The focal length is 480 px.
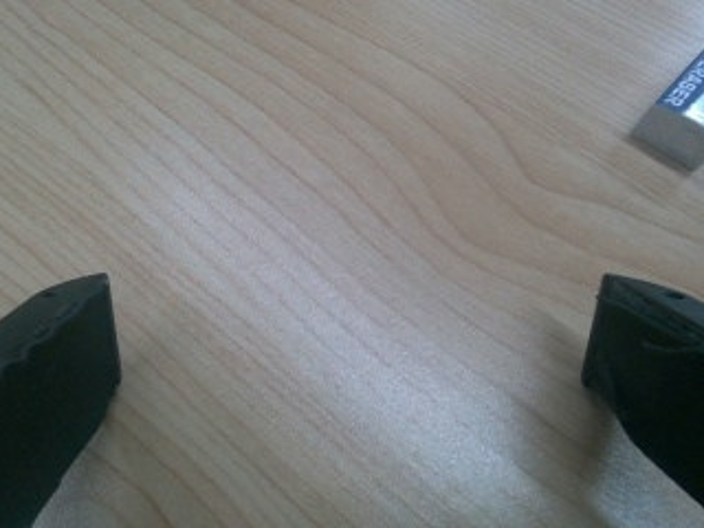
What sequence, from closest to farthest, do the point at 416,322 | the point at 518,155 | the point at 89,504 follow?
the point at 89,504, the point at 416,322, the point at 518,155

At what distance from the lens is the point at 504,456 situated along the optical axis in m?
0.09

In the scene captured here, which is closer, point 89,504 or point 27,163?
point 89,504

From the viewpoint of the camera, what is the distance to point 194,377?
0.09 meters

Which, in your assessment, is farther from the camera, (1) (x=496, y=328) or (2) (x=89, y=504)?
(1) (x=496, y=328)

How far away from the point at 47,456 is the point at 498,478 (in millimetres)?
76

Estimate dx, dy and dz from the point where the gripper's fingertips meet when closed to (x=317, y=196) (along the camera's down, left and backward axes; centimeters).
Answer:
(-2.3, 0.7, -0.3)

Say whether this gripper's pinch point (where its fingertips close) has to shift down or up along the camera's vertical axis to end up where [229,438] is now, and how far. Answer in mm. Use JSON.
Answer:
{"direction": "down", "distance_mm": 27}

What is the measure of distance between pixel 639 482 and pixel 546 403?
0.02m

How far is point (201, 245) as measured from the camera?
4.23 inches

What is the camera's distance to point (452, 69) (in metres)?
0.14

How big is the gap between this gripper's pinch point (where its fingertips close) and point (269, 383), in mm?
29

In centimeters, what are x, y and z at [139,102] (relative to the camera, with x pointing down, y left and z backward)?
(-4.4, 5.8, -12.5)

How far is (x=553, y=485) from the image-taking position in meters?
0.09

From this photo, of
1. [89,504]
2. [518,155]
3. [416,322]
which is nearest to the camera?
[89,504]

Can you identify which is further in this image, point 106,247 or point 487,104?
point 487,104

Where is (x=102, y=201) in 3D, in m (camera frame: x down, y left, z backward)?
(-0.015, 0.061, -0.111)

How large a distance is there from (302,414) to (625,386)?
0.06 metres

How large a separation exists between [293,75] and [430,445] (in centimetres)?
10.1

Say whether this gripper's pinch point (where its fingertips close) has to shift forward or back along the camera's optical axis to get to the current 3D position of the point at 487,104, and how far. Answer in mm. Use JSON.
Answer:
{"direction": "forward", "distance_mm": 20}

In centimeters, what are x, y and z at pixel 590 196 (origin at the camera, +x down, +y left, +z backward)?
(-1.6, -5.7, -12.2)

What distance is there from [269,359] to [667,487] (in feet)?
0.26

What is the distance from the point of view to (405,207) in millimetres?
116

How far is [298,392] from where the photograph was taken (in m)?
0.10

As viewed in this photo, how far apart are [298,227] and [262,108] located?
38 millimetres

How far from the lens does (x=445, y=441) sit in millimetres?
93

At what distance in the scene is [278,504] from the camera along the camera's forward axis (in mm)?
85
